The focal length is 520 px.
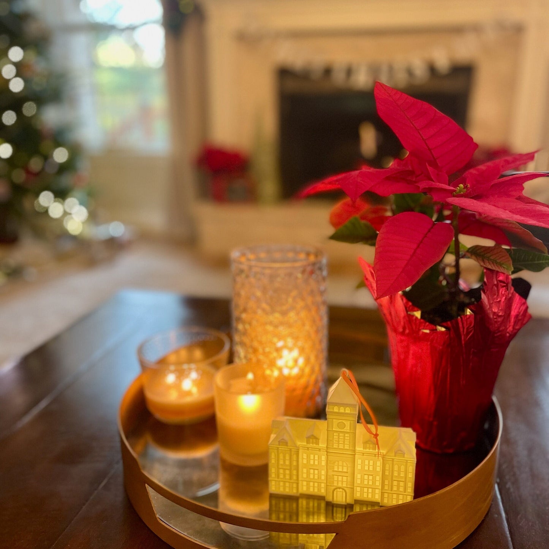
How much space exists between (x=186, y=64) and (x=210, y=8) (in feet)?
1.28

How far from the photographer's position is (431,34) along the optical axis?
276 centimetres

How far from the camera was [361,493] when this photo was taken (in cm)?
50

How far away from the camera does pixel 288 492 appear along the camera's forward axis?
53 centimetres

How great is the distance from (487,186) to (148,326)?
27.8 inches

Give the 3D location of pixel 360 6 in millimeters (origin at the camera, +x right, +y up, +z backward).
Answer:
(452, 1410, -2719)

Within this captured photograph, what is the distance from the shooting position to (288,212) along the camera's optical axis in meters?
2.93

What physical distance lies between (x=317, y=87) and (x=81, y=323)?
95.6 inches

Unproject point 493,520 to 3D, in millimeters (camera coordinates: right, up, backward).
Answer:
(221, -247, -520)

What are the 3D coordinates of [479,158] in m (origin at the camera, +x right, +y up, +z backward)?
(0.85, 0.48, -2.13)

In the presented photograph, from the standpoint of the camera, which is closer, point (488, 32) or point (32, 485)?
point (32, 485)

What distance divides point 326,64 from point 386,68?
0.34 m

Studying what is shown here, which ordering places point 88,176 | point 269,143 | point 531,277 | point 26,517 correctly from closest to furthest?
1. point 26,517
2. point 531,277
3. point 269,143
4. point 88,176

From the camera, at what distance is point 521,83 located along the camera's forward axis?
104 inches

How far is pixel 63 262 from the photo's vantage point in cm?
304

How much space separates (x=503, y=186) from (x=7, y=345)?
1.99m

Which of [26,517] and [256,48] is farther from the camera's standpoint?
[256,48]

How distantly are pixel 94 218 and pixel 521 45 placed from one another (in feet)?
9.18

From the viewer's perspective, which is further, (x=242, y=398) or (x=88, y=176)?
(x=88, y=176)

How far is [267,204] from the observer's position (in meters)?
3.04

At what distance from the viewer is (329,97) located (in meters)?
3.03

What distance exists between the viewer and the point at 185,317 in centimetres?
104

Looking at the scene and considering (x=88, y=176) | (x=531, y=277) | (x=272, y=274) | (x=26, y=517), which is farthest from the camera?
(x=88, y=176)
